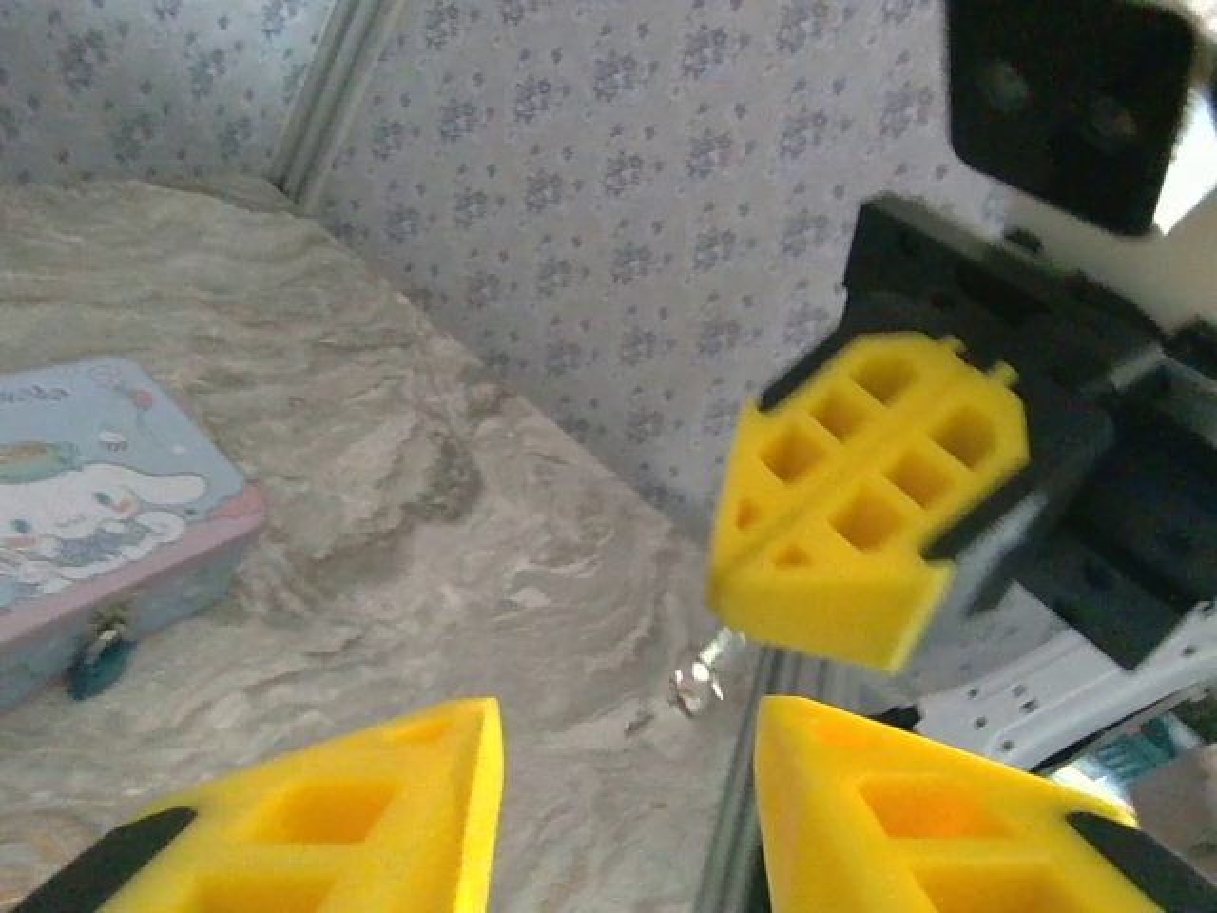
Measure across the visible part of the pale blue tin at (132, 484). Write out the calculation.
Physical size ≈ 15.1 cm
Opposite edges: (132, 362), (132, 643)
Size in the image = 643 - 362 = 281 px
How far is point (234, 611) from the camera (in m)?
0.425
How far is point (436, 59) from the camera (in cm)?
74.8
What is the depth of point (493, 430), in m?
0.701
